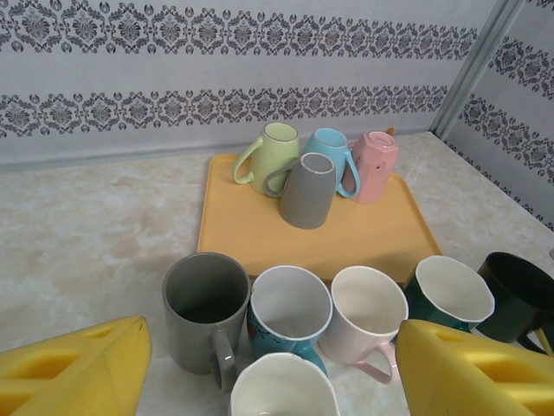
Should I advise someone starting from the black mug at (522, 289) to search to the right in the image for the white mug at (370, 305)? No.
Packing a shelf left to right in the order shown in the photo, does the black mug at (522, 289) go in after or before the white mug at (370, 305)? After.
